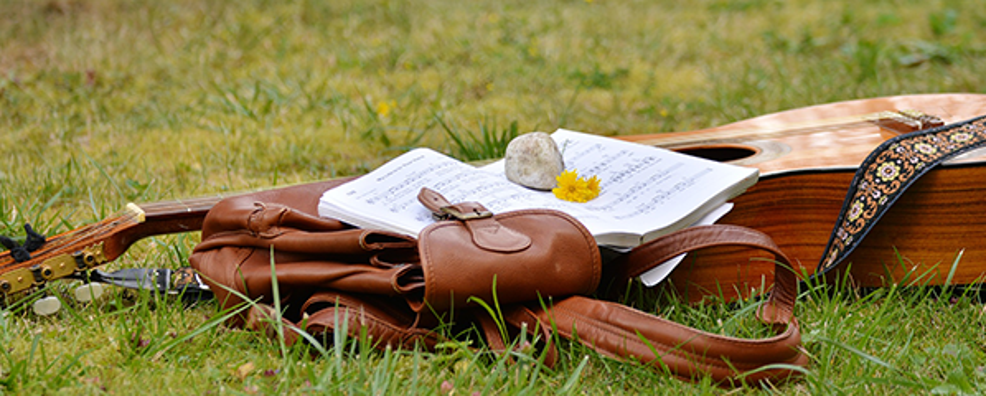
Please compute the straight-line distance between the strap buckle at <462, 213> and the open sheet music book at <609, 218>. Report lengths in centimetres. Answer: approx. 12.8cm
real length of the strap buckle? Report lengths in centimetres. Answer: approx. 4.5cm
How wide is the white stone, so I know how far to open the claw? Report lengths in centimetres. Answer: approx. 5.2cm
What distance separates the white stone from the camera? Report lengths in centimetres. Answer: approx. 109.0cm
